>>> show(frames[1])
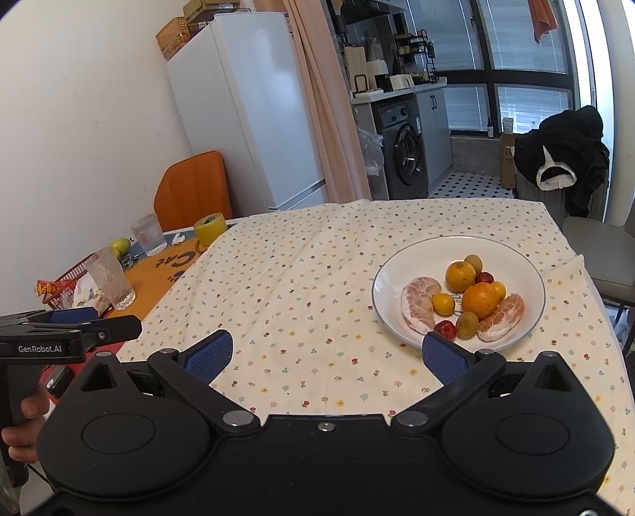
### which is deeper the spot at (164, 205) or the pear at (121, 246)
The spot at (164, 205)

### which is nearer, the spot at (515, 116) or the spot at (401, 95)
The spot at (401, 95)

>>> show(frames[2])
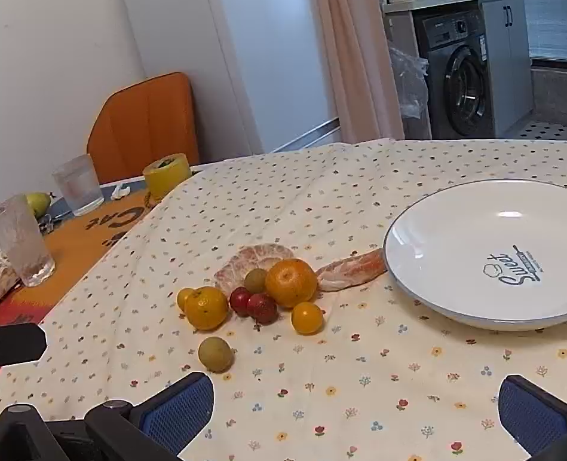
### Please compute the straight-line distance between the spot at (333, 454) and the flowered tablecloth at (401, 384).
About 66 millimetres

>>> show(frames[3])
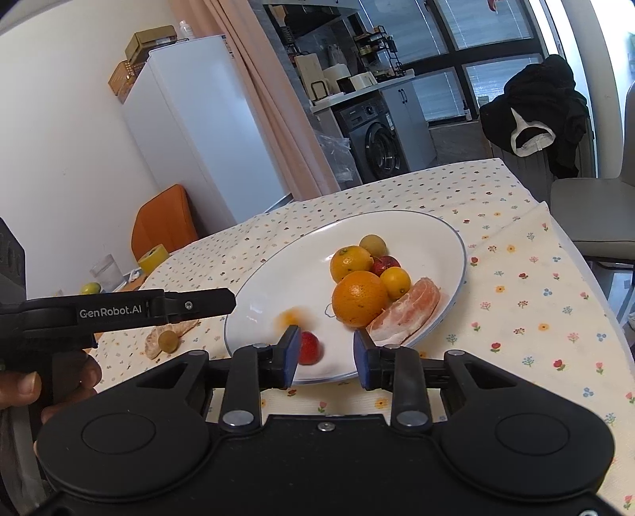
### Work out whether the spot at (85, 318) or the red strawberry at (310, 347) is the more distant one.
The red strawberry at (310, 347)

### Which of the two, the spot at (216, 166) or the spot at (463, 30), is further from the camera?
The spot at (463, 30)

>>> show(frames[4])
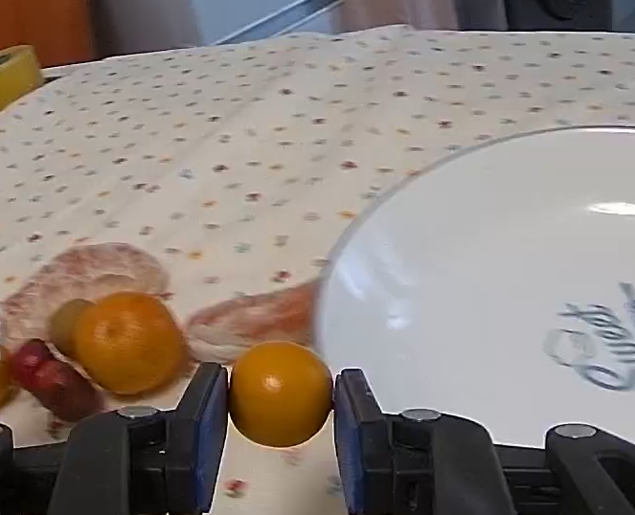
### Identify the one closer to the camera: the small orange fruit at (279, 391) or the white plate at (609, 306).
The small orange fruit

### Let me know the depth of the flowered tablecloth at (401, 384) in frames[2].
About 272 millimetres

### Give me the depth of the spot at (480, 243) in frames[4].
About 295 millimetres

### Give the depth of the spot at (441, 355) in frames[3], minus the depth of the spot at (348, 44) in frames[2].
-1142 millimetres

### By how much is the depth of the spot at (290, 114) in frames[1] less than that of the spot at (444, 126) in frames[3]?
1183 millimetres

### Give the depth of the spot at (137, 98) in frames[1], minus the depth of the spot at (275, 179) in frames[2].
396 millimetres

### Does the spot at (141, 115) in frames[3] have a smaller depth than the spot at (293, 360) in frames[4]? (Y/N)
N

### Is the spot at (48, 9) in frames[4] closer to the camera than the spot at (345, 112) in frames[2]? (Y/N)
Y

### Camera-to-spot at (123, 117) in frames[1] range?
About 1035 millimetres

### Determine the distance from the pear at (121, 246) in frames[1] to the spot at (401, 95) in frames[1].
About 1860 millimetres

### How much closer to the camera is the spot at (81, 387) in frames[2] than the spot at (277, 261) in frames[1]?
159 millimetres

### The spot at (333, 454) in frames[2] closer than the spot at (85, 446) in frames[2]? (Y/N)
N

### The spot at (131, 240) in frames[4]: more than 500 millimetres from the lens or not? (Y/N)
N

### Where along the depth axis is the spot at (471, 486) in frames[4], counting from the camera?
About 79 millimetres

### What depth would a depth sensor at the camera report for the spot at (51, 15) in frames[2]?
About 1221 millimetres

